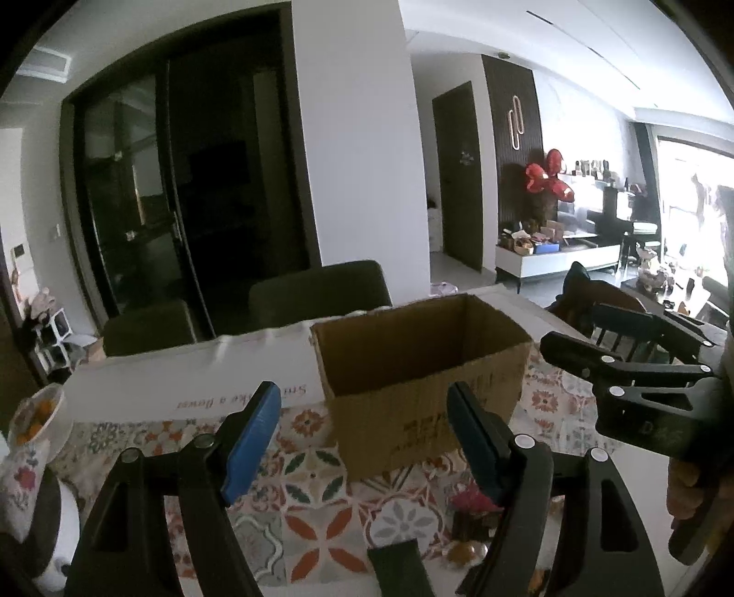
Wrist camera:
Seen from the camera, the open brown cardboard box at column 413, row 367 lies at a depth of 424 mm.
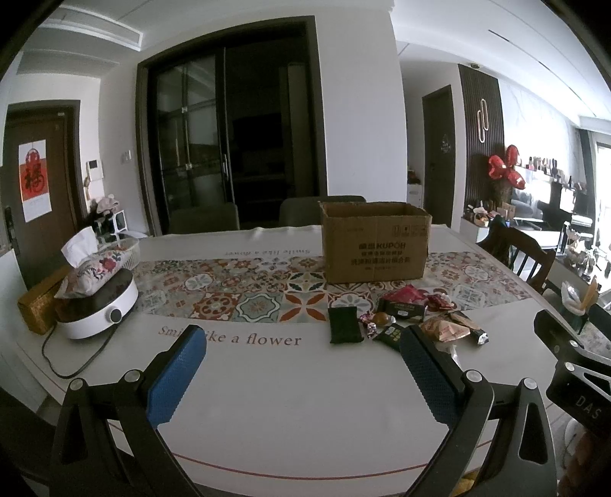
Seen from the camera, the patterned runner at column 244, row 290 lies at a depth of 513 mm.
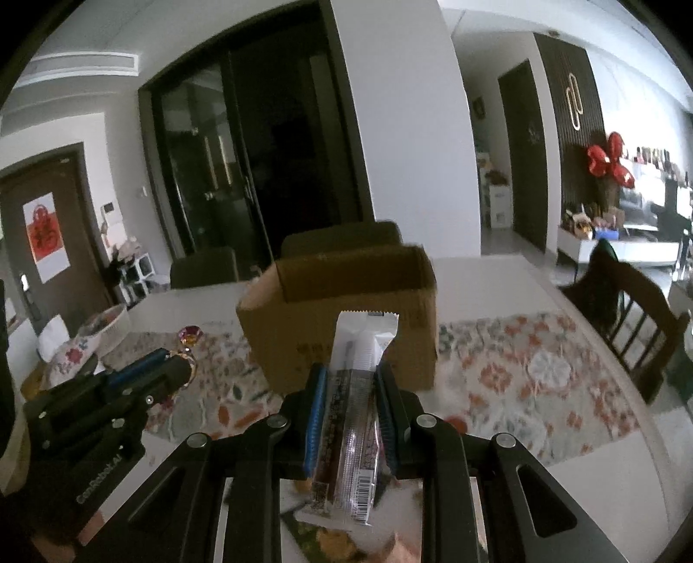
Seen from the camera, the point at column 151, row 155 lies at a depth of 1369 mm.
